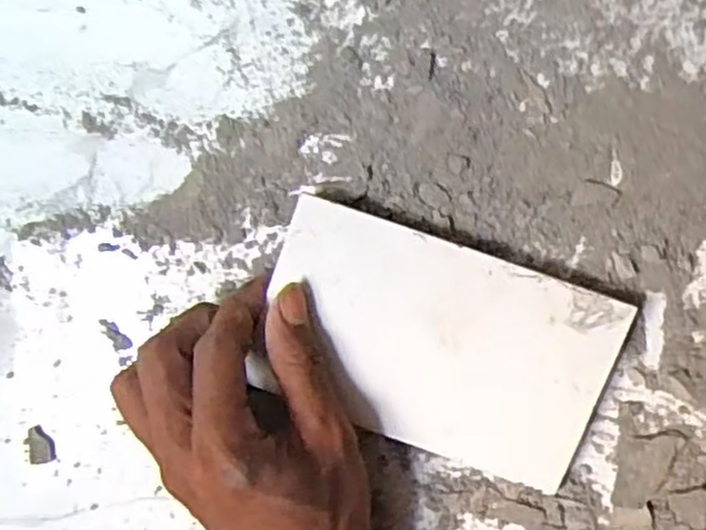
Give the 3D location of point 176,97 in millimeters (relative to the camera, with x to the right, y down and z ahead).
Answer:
(-78, -75, 325)

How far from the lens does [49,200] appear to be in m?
0.335

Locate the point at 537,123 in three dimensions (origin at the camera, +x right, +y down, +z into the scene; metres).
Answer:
(0.077, -0.059, 0.305)

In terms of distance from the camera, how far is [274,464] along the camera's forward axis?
0.279m

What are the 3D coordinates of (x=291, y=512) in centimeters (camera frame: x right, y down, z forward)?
(-2.3, 9.4, 27.7)

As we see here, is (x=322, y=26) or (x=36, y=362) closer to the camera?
(x=322, y=26)

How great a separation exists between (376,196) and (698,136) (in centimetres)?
13.5

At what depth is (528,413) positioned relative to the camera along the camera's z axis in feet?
1.024

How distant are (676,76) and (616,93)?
0.080 ft

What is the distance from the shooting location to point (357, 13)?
0.309 metres

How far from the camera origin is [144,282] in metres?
0.333

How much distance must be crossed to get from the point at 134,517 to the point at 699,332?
0.889 feet

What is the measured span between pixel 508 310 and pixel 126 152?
18.2 centimetres

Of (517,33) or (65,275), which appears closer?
(517,33)

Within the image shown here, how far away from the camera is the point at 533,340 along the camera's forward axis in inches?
12.01

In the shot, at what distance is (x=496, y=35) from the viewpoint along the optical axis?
30.4 centimetres

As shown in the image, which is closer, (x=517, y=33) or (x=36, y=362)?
(x=517, y=33)

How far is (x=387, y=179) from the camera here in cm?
31.3

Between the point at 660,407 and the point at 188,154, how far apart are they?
0.234 metres

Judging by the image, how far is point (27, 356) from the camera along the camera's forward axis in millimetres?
345
